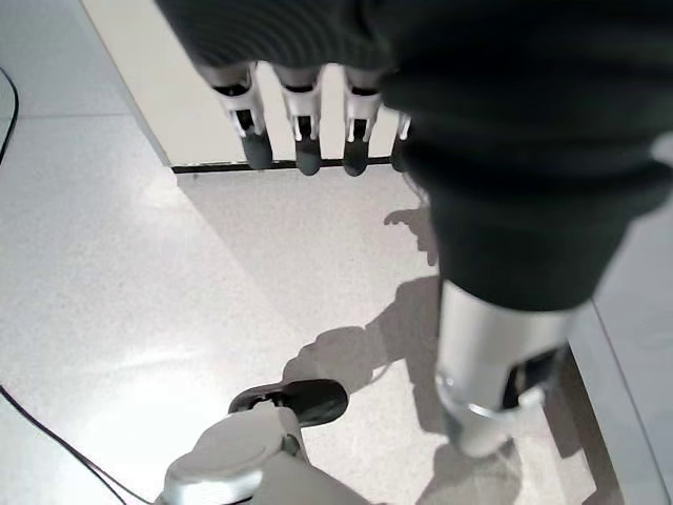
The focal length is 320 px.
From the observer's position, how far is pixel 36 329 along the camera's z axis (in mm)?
535

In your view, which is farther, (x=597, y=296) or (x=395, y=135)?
(x=395, y=135)

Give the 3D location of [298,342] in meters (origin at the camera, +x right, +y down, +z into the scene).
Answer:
(-0.059, 0.112, 0.567)

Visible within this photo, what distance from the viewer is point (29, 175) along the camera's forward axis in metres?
0.633

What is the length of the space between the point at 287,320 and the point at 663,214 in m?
0.525

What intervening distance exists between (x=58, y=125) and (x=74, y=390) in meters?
0.549

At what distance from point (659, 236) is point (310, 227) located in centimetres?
50.5

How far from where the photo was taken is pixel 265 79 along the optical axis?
19.45 inches

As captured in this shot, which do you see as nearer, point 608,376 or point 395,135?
point 608,376

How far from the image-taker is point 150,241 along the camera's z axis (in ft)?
2.002

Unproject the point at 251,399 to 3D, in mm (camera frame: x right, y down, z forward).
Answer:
(-123, 186, 501)

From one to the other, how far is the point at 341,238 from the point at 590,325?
42.5 cm

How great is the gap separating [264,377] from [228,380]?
5.8 cm

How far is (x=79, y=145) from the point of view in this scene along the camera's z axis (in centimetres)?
66.9

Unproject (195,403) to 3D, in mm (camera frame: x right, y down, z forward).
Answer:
(-218, 199, 519)

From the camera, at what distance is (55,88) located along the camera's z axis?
2.336 ft

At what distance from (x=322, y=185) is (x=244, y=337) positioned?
347mm

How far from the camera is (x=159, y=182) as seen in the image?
2.151 feet

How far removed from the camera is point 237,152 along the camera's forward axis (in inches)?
24.81

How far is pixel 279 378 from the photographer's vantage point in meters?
0.544
